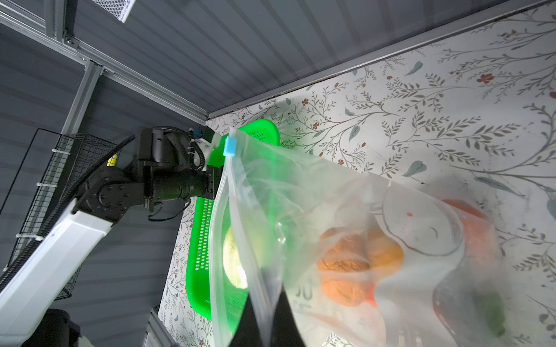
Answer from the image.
Input: farther from camera: point (78, 295) than point (385, 78)? Return a boolean.
Output: True
Input: farther from camera: point (157, 179) than point (271, 292)? Return a boolean.
Output: True
Input: farther from camera: point (433, 188) than point (191, 179)? Return a boolean.
Output: False
